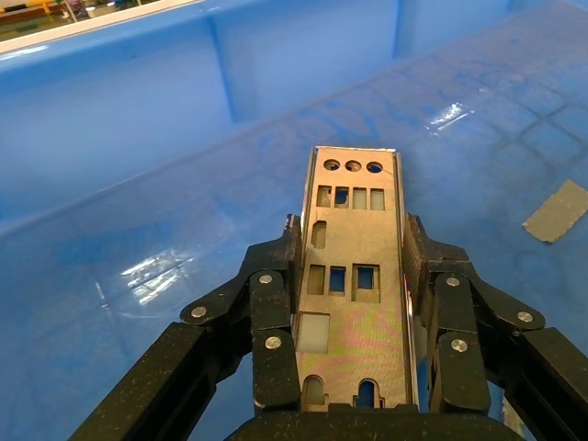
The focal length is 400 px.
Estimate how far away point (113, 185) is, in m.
0.23
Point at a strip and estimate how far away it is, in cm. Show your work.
Position in the image: (564, 207)
Edge pixels: (547, 199), (572, 224)
Span in pixels = √((572 − 547)² + (224 − 199)²) = 35 px
Actual span ≈ 1.9 cm
Depth = focal length × actual span ÷ span in pixels = 400 × 1.9 ÷ 35 = 21.7 cm
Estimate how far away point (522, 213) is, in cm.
21.7
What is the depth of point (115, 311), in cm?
18.4
